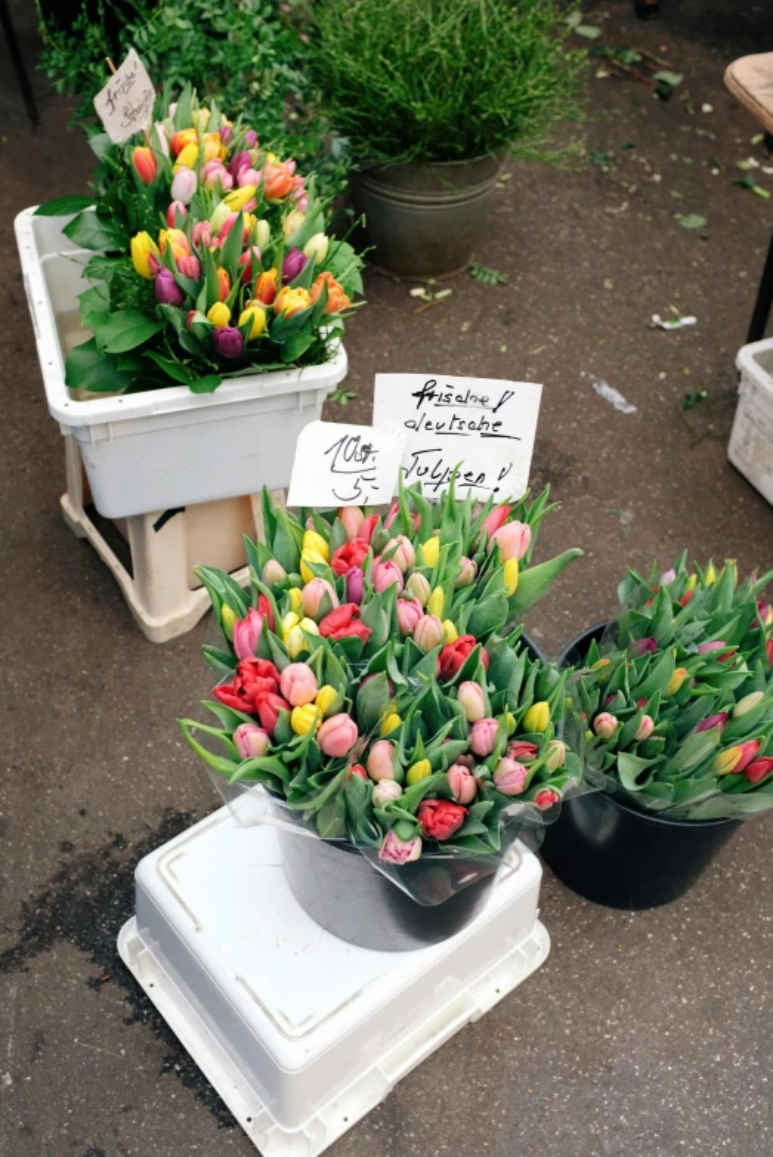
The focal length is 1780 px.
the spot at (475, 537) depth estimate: 2.17 m
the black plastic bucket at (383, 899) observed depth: 2.16 m
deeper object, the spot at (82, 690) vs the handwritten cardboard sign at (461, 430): the spot at (82, 690)
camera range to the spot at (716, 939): 2.67 m
